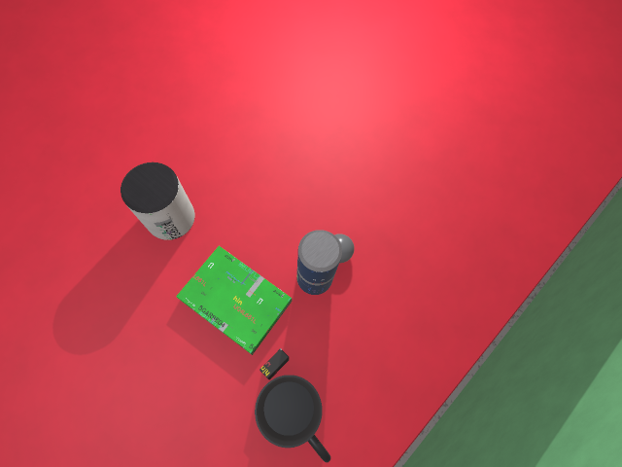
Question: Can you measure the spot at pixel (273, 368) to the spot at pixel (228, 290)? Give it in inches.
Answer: Approximately 5 inches.

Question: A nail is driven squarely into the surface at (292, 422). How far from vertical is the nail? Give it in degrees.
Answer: Approximately 0°.

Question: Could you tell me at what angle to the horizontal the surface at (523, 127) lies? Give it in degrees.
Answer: Approximately 0°.

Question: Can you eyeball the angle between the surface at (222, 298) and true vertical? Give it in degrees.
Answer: Approximately 90°.

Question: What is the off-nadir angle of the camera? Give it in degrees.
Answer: Approximately 21°.

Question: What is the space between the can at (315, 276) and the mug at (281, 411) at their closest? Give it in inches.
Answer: Approximately 5 inches.

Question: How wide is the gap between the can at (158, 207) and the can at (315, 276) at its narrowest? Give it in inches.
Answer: Approximately 7 inches.

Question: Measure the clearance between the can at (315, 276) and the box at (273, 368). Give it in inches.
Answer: Approximately 4 inches.

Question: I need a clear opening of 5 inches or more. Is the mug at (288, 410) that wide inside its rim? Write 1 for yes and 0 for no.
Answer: 0

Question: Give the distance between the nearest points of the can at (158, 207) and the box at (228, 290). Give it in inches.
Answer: Approximately 2 inches.

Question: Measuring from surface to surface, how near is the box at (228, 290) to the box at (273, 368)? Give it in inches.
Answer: Approximately 1 inch.

